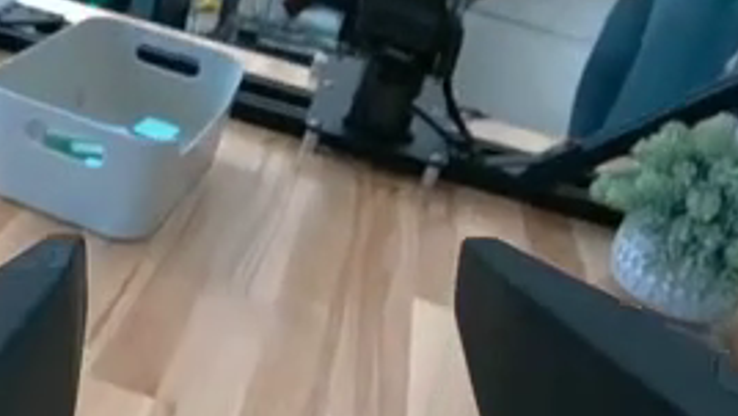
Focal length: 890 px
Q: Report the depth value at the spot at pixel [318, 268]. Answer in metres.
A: 0.625 m.
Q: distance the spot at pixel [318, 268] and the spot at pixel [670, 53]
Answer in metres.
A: About 1.779 m.
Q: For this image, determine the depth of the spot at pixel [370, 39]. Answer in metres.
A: Depth: 0.771 m.
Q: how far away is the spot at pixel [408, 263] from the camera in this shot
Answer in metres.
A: 0.670 m or so.
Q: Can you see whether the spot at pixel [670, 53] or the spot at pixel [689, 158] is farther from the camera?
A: the spot at pixel [670, 53]
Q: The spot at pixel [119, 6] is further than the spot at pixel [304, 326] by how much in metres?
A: 2.016 m behind.
